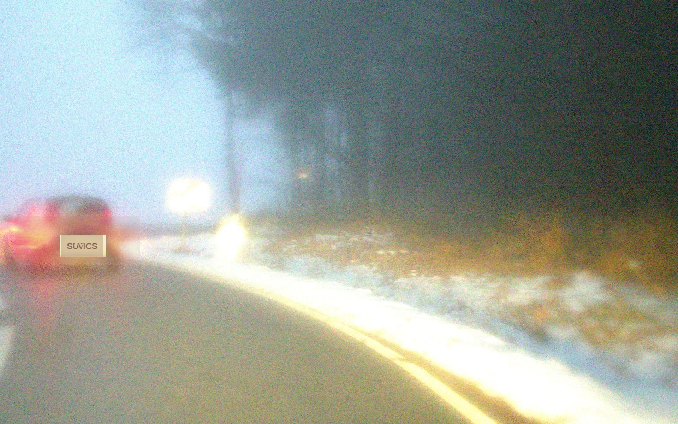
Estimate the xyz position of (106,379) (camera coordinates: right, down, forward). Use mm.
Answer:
(-1844, 1365, 9708)

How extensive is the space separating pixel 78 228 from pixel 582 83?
879cm

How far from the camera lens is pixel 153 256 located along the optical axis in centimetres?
2468

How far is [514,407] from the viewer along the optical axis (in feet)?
26.7

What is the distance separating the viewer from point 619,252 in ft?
60.5

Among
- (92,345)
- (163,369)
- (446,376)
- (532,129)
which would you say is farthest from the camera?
(532,129)

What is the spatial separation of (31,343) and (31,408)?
3.91m

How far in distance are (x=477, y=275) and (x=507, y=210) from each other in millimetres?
2615

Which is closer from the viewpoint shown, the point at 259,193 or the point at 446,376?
the point at 446,376

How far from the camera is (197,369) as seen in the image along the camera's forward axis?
10.2 m

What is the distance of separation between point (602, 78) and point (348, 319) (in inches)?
303

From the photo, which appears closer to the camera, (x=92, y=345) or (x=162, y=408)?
(x=162, y=408)

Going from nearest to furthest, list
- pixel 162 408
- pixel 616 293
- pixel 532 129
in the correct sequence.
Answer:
1. pixel 162 408
2. pixel 616 293
3. pixel 532 129

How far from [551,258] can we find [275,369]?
10296 mm

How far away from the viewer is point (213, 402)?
8.71 m

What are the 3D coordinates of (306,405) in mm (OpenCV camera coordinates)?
(-210, 1380, 8490)

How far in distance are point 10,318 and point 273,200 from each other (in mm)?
10838

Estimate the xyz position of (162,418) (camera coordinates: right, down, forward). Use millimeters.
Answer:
(-1138, 1373, 7920)

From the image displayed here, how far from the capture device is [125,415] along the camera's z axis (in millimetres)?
8263

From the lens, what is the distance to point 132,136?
81.9 feet

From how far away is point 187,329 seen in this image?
13.0 metres

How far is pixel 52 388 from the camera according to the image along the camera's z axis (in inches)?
372

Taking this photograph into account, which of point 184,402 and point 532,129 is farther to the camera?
point 532,129
